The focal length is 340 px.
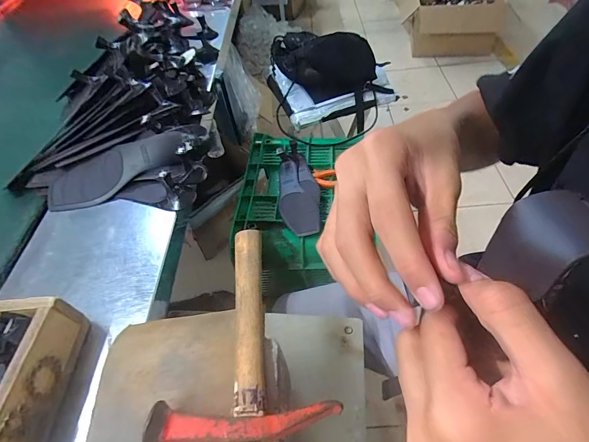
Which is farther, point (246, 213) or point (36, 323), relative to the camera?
point (246, 213)

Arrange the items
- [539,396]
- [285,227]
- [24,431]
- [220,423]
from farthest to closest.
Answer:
[285,227], [24,431], [220,423], [539,396]

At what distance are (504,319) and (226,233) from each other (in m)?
1.308

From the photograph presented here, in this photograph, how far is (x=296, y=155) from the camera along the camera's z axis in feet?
2.845

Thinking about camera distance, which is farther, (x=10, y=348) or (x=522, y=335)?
(x=10, y=348)

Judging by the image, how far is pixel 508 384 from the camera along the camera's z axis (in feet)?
0.449

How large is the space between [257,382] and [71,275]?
30.0 centimetres

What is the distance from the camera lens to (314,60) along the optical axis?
0.934 meters

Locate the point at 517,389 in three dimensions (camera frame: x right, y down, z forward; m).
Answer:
(0.089, 0.067, 0.133)

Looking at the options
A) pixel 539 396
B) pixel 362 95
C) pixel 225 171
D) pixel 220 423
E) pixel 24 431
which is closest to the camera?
pixel 539 396

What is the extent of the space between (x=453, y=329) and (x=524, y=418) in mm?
41

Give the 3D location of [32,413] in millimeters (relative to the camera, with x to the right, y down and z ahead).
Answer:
(-225, 165, 307)

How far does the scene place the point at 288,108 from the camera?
962mm

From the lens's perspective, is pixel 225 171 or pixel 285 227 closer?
pixel 285 227

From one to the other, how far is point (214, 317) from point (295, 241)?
1.212ft

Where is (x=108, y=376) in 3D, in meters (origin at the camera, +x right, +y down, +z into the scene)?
(-0.170, 0.143, 0.325)

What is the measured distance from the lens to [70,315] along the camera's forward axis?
0.362 m

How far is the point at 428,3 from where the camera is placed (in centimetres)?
216.1

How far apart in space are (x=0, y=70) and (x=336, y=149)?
91.6 centimetres

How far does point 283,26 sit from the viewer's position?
247.5 cm

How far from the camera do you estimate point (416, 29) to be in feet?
6.613

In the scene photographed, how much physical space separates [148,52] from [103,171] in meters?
0.246

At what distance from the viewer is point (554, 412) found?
12.2cm
